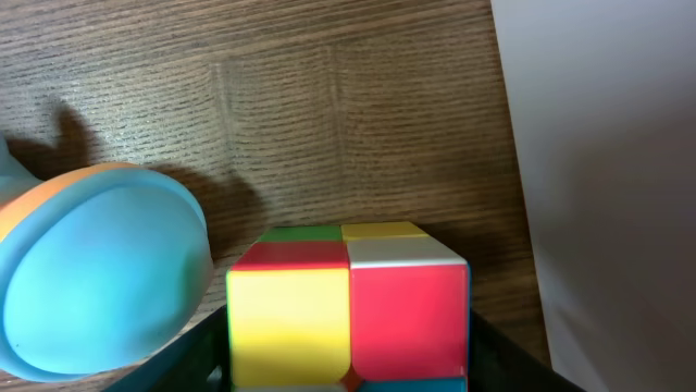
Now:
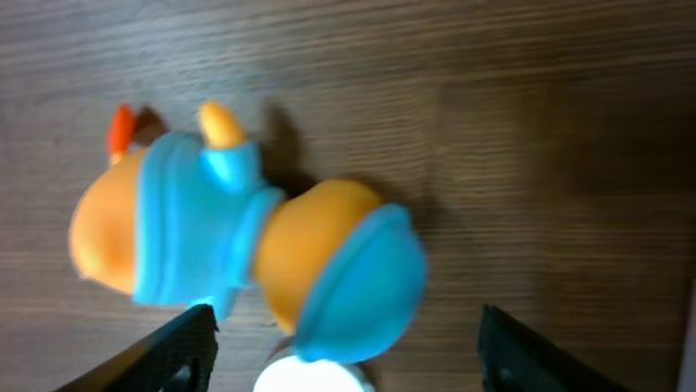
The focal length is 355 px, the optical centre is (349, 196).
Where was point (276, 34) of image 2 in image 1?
[42, 23]
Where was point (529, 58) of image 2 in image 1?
[304, 24]
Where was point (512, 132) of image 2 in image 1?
[305, 99]
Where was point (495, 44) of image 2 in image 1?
[269, 13]
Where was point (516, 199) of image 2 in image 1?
[325, 170]
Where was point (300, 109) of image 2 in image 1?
[80, 100]
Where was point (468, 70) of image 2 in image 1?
[247, 41]
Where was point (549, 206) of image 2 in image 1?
[361, 172]
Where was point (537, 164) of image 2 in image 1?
[338, 129]
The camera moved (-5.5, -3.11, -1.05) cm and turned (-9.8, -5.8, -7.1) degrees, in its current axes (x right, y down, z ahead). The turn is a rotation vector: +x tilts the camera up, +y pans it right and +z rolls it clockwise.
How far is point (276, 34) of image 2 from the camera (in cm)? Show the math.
Match in image 1: (42, 23)
Lens distortion: small
With the camera's turn undone = (42, 23) rotated by (9.8, 5.8, 7.1) degrees = (98, -79)
Shift in x = 98 - 276 = -178 px
Pixels from centre = 98 - 349 = -251 px
Depth = (focal length * move right - pixels from centre * move ahead) / shift = (355 * (-5.5) - (-251) * (-1.05)) / (-178) = (-1952.5 - 263.55) / (-178) = -2216.05 / (-178) = 12.4 cm
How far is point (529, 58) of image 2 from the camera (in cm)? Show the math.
Match in image 1: (304, 24)
Lens distortion: small
With the camera's turn undone = (304, 24) rotated by (9.8, 5.8, 7.1) degrees = (365, -60)
Shift in x = 365 - 529 = -164 px
Pixels from centre = 365 - 349 = 16 px
Depth = (focal length * move right - pixels from centre * move ahead) / shift = (355 * (-5.5) - 16 * (-1.05)) / (-164) = (-1952.5 - (-16.8)) / (-164) = -1935.7 / (-164) = 11.8 cm
